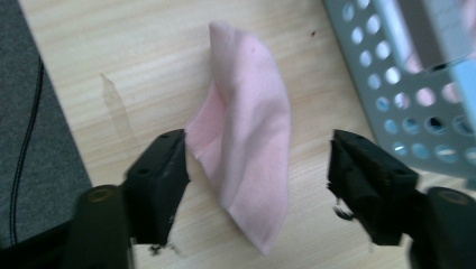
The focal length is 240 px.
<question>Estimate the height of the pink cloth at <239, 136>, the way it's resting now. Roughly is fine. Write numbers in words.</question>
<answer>Two centimetres</answer>
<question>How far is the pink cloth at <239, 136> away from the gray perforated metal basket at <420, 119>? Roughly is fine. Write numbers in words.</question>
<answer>Ten centimetres</answer>
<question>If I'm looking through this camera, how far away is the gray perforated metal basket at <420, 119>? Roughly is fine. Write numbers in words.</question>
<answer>Thirteen centimetres</answer>
